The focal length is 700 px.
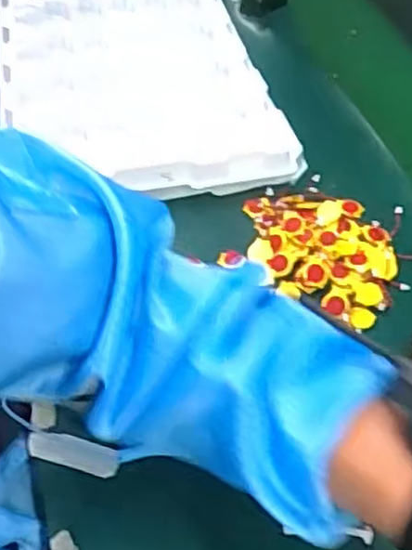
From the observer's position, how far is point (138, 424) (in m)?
0.35

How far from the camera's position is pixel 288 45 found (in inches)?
32.00

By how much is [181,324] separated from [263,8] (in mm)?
616

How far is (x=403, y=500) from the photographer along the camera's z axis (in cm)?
30.5

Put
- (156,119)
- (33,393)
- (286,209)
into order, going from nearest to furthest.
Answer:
1. (33,393)
2. (286,209)
3. (156,119)

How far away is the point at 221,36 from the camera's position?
0.77 m

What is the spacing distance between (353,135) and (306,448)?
1.534 feet

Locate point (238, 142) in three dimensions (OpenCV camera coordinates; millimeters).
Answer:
(29, -118, 620)

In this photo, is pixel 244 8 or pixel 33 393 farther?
pixel 244 8

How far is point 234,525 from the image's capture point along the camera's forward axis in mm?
432

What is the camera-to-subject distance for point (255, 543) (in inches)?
16.75

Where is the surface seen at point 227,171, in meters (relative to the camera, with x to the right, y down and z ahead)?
(0.019, -0.090, 0.604)

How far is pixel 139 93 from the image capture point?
71.9cm

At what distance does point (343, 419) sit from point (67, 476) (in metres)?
0.22

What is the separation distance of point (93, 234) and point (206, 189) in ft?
0.98

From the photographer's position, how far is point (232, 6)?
85.9 cm

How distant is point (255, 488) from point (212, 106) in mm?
445

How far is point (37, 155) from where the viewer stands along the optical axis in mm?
358

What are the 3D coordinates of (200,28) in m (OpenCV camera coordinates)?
(-0.005, -0.279, 0.789)

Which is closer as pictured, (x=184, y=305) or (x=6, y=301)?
(x=6, y=301)

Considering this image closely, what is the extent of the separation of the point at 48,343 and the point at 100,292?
3.4cm

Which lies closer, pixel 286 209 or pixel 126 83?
pixel 286 209

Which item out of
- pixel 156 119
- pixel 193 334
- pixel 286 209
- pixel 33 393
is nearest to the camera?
pixel 193 334
